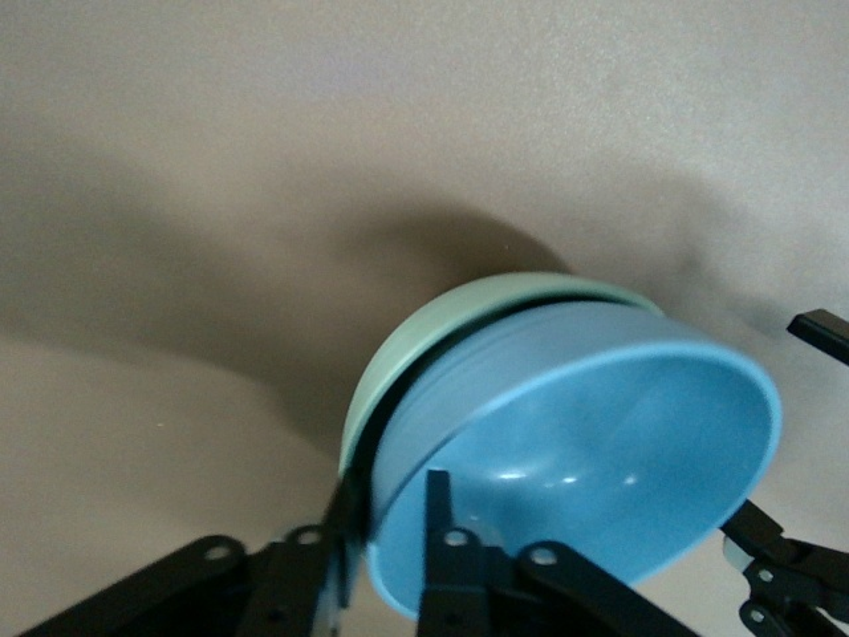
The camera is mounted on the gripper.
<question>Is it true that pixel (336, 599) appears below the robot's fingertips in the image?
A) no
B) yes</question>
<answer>B)</answer>
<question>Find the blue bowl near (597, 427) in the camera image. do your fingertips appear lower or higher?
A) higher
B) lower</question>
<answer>B)</answer>
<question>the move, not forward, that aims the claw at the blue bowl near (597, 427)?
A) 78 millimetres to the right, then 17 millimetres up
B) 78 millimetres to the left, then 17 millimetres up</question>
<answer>A)</answer>
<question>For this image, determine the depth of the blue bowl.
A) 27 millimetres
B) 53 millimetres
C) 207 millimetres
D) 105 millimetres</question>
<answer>C)</answer>
